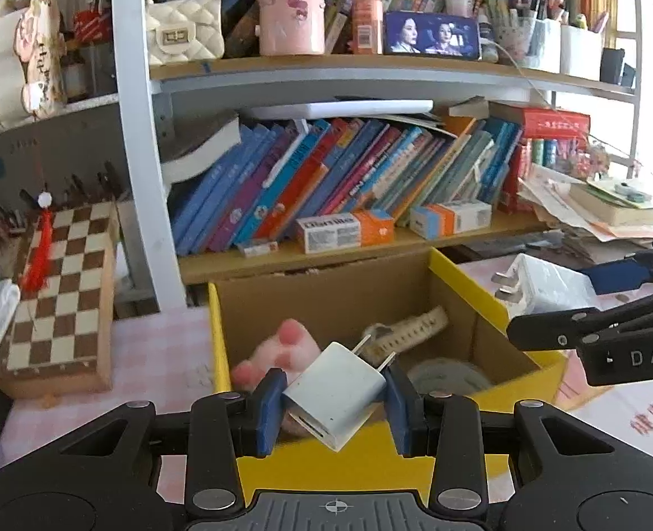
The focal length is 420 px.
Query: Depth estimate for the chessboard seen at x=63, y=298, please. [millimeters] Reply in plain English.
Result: From where the picture was taken, the chessboard seen at x=63, y=298 is about 431 mm away.
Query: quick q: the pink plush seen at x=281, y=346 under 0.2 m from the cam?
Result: No.
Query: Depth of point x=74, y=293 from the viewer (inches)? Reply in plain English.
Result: Along the camera's viewing axis, point x=74, y=293 is 17.2 in out.
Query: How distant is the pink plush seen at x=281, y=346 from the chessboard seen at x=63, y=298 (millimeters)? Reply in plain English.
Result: Taking depth into account, the chessboard seen at x=63, y=298 and the pink plush seen at x=281, y=346 are 288 mm apart.
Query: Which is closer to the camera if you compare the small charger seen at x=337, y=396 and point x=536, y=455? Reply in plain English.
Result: Measured from the camera, the closer of the small charger seen at x=337, y=396 and point x=536, y=455 is point x=536, y=455.
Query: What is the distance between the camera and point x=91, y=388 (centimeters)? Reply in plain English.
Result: From the viewpoint of this photo, point x=91, y=388 is 39.8 cm away.
